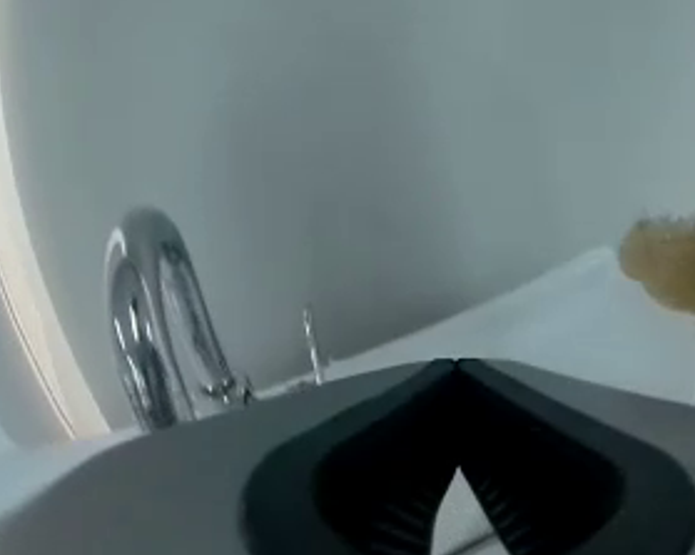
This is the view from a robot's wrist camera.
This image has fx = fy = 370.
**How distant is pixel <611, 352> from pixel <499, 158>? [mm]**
319

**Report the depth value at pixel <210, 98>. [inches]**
15.7

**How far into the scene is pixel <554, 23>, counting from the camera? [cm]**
44.6

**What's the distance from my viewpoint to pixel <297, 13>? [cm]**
38.0

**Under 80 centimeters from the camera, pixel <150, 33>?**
Yes

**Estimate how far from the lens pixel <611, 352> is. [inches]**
14.8

